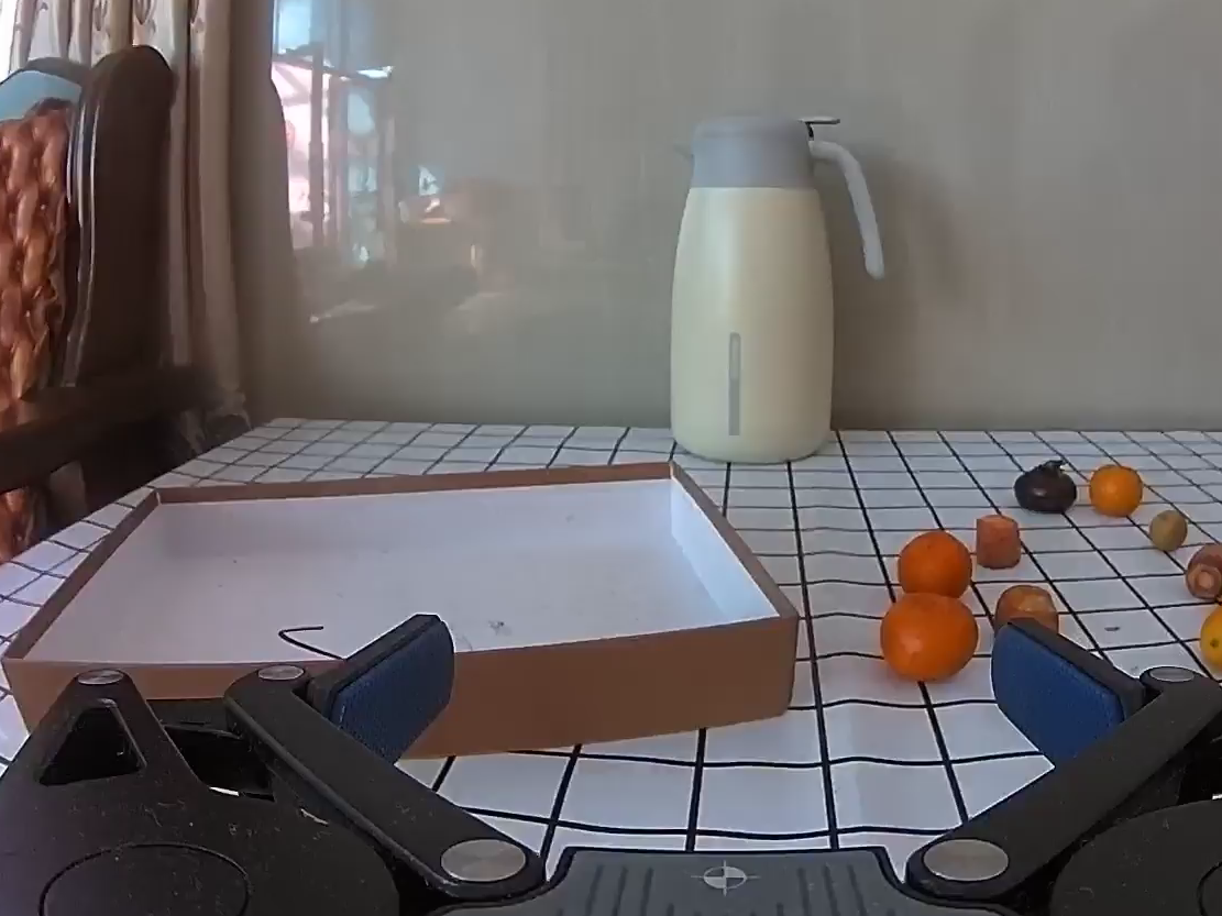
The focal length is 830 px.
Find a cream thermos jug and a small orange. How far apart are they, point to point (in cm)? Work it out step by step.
Cream thermos jug: at (753, 318), depth ≈ 62.9 cm
Small orange: at (924, 630), depth ≈ 33.9 cm
Difference in the image plane ≈ 18.1 cm
Depth difference = 62.9 − 33.9 = 29.0 cm
Straight-line distance = √(difference in the image plane² + depth difference²) = √(18.1² + 29.0²) = 34.2 cm
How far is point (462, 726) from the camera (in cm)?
28.6
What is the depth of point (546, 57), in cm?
72.7
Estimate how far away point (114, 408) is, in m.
0.588
